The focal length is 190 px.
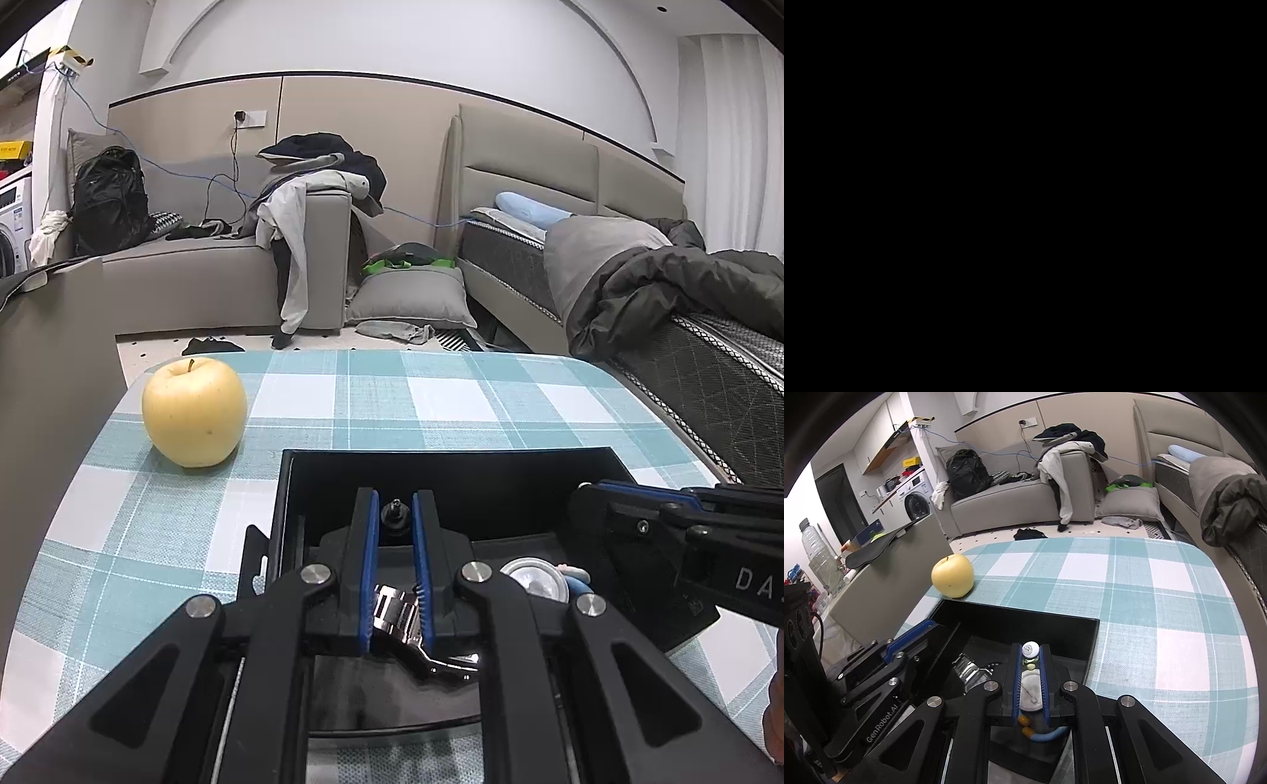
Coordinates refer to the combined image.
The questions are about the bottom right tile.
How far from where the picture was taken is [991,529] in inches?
59.33

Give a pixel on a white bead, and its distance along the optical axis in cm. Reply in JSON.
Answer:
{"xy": [1030, 648], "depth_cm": 11.7}

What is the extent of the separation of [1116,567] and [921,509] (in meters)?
2.199

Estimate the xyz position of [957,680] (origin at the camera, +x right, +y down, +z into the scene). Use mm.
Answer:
(-90, 97, 199)

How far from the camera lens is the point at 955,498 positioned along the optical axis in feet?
4.473

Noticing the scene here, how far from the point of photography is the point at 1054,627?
154mm

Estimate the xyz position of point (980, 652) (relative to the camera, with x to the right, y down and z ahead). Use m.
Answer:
(-0.063, 0.065, 0.220)

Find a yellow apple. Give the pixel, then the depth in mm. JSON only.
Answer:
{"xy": [952, 579], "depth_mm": 275}

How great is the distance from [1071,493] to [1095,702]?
3.945 ft

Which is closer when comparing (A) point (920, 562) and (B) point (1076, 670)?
(B) point (1076, 670)

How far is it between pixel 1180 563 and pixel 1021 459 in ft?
5.428

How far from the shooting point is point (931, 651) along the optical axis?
12.6 cm

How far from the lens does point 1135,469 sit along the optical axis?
3.777ft

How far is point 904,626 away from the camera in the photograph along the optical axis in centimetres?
30.4

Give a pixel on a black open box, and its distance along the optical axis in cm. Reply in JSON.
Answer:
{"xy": [1025, 615], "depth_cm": 15.6}

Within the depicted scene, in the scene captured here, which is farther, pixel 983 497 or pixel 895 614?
pixel 983 497

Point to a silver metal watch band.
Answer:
(968, 671)

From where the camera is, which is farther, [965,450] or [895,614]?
[965,450]

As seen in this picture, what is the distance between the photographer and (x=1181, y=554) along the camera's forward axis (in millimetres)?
255

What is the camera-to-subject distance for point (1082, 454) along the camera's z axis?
0.820 m

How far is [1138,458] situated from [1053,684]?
187.3cm
